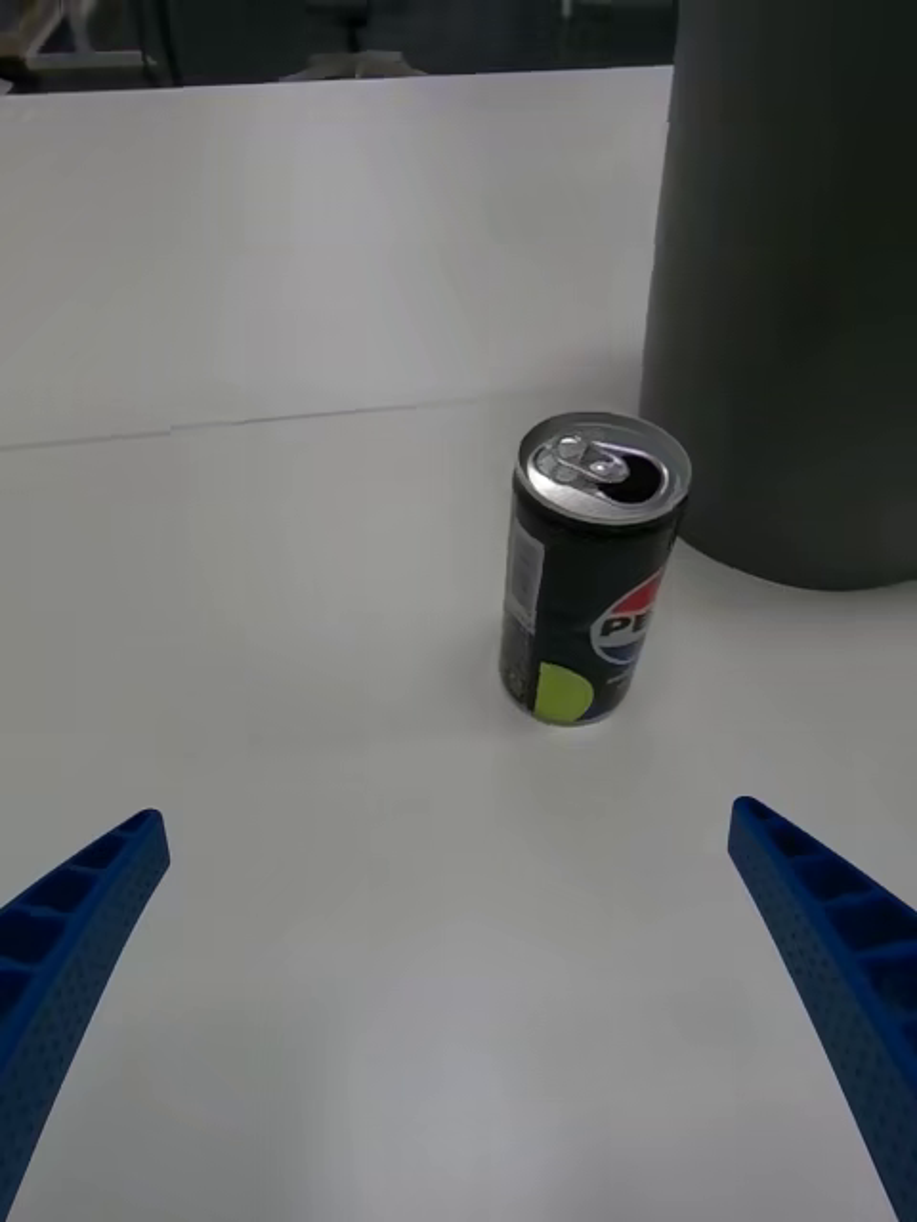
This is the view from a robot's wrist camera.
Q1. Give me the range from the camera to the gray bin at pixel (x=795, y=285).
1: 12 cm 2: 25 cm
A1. 2

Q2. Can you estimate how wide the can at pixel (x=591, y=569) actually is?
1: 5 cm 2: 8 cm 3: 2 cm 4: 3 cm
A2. 1

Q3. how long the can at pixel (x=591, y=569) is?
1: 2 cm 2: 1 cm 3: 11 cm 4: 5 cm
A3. 3

